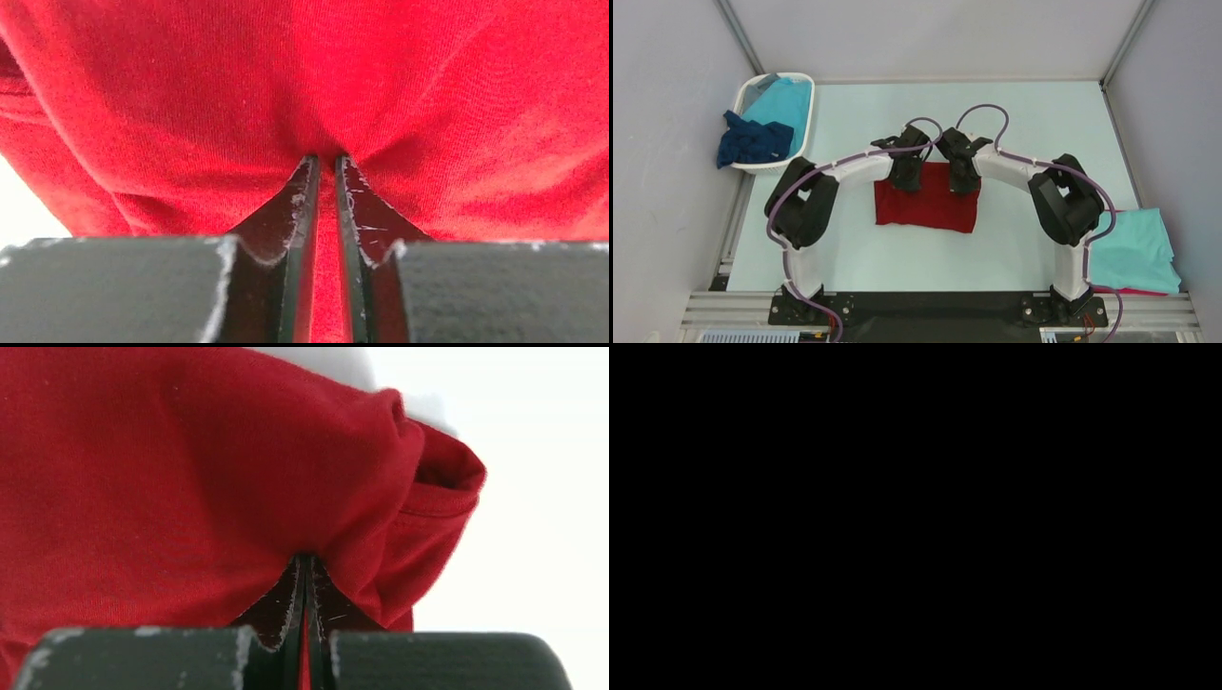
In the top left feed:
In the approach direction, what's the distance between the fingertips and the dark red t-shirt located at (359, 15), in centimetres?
For the fingertips to be even with the dark red t-shirt located at (359, 15), the arm must advance 0.7 centimetres.
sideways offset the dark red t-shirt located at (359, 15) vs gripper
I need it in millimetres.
Lining my fingers up with the dark red t-shirt located at (359, 15) takes a sideways move of 10 millimetres to the right.
